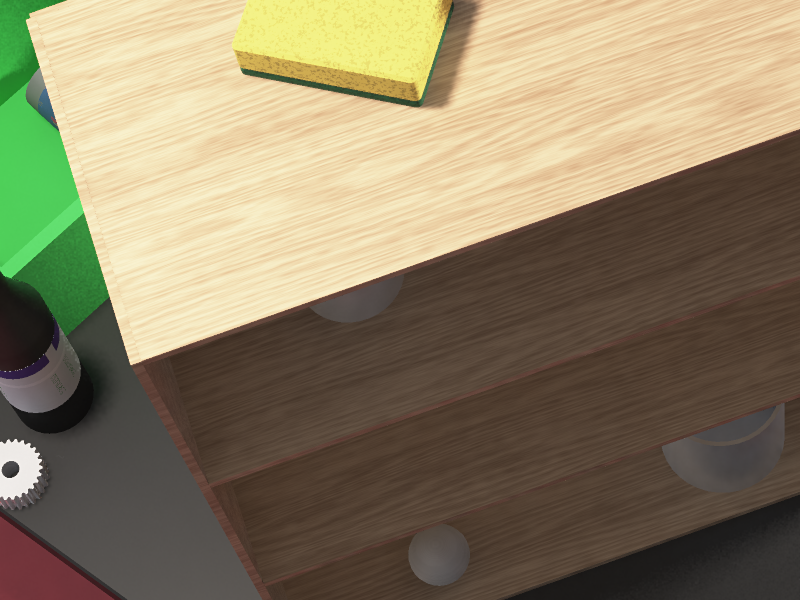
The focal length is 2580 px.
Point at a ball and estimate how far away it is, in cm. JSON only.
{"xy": [439, 555], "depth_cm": 177.0}
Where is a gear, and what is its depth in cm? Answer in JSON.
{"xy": [26, 476], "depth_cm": 186.6}
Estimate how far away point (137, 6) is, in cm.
141.5
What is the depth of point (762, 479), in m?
1.806
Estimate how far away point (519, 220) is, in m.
1.328
